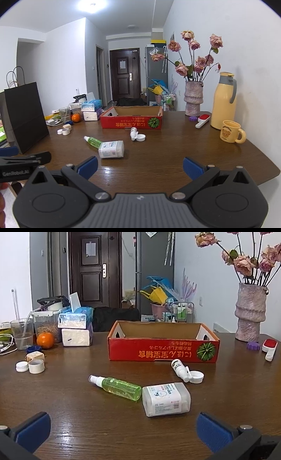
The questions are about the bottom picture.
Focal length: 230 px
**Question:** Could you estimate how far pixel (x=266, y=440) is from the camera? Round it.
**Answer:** 8 centimeters

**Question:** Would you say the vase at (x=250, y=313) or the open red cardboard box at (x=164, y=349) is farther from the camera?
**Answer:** the vase

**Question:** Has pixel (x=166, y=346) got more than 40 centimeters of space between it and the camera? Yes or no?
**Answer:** yes

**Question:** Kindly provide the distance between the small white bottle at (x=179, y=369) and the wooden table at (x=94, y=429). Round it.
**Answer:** 28 centimeters

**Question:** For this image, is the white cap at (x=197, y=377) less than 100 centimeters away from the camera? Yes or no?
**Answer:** yes

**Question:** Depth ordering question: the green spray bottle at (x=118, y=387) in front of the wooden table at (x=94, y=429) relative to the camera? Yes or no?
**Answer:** no

